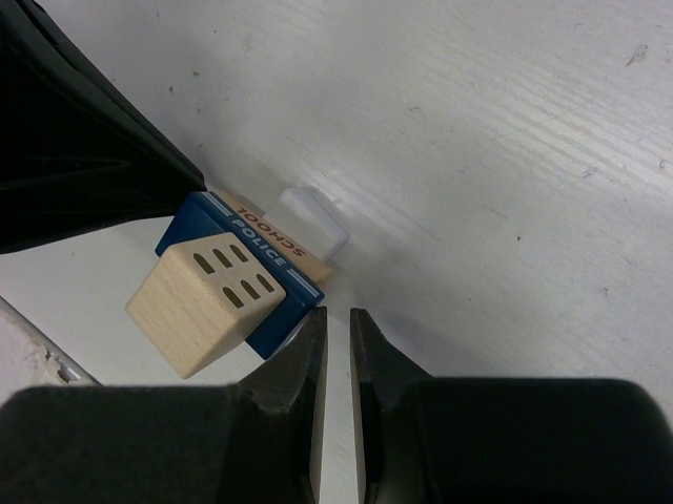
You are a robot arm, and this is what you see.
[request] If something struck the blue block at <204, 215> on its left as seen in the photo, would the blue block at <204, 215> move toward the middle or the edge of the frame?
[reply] the middle
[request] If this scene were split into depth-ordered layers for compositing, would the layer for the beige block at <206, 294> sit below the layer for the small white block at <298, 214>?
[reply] no
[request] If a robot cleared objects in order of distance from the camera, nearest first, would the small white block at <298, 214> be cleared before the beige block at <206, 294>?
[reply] no
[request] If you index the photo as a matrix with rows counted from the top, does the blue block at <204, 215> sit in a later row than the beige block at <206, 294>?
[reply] no
